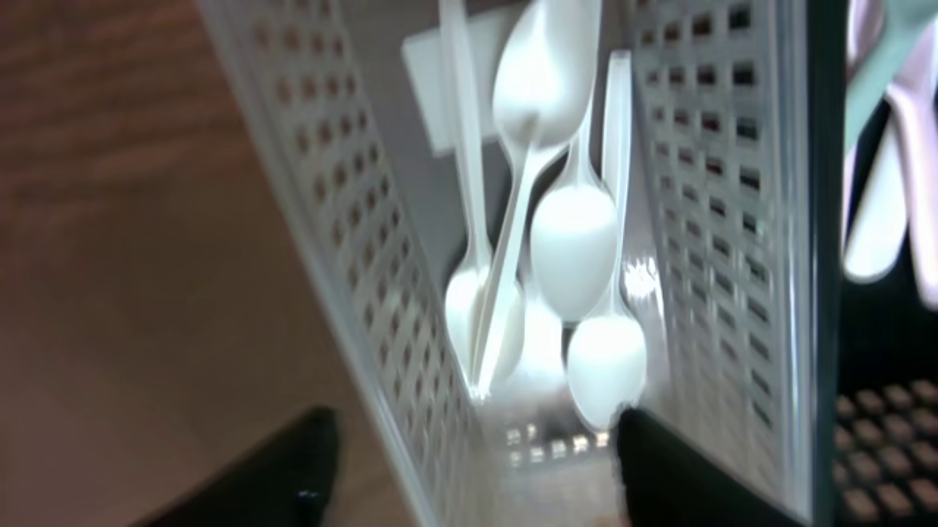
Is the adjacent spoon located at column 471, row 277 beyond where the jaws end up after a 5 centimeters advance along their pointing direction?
Yes

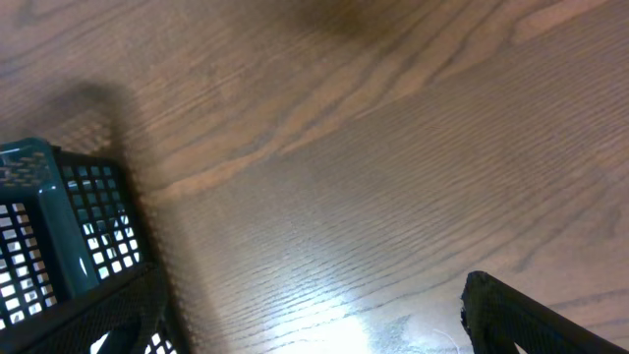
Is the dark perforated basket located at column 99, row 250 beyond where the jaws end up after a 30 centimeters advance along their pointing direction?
No

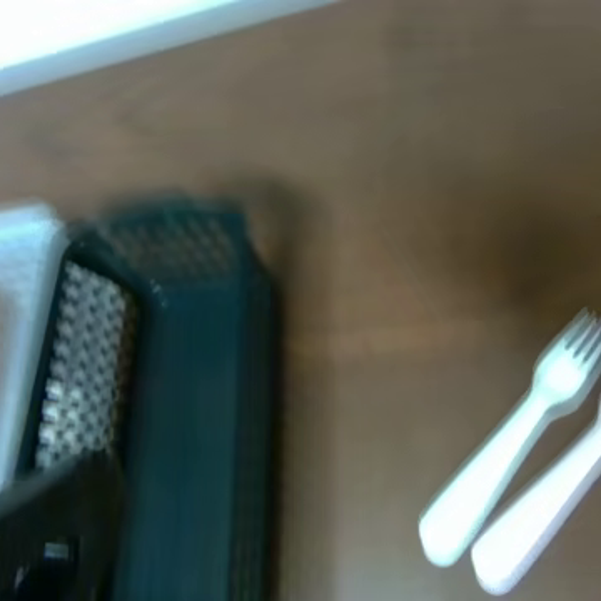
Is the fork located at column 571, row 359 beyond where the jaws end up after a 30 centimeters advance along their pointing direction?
No

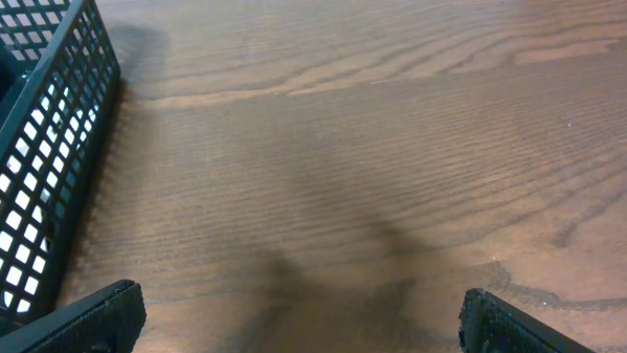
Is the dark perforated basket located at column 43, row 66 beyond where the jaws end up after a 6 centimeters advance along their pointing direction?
Yes

